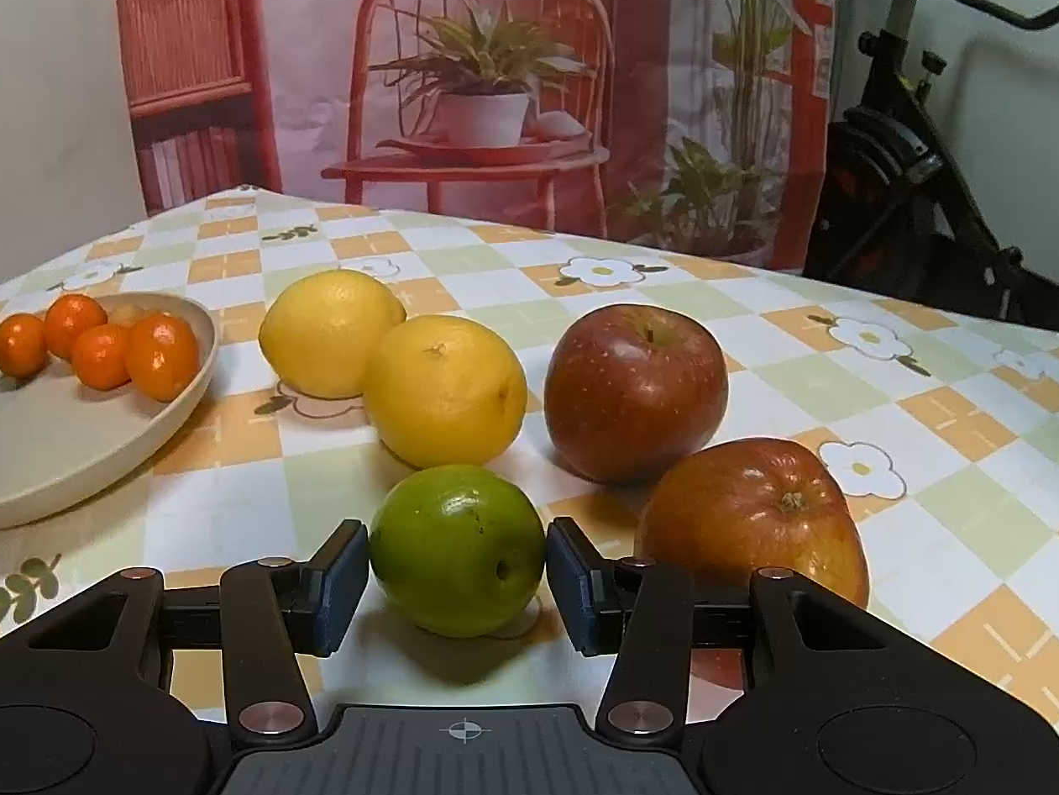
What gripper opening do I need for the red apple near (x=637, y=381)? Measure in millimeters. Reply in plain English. The estimated width of the red apple near (x=637, y=381) is 63 mm.
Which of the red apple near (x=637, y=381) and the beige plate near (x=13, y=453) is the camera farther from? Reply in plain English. Between the red apple near (x=637, y=381) and the beige plate near (x=13, y=453), the object deeper in the scene is the beige plate.
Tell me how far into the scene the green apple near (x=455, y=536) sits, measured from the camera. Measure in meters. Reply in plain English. The range from the camera to the green apple near (x=455, y=536) is 0.133 m.
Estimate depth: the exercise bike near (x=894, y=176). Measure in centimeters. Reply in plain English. Relative to the camera, the exercise bike near (x=894, y=176) sits at a depth of 94.5 cm.
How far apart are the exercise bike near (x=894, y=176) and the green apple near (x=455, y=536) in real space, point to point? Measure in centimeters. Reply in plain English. The Euclidean distance from the exercise bike near (x=894, y=176) to the green apple near (x=455, y=536) measures 125.0 cm.
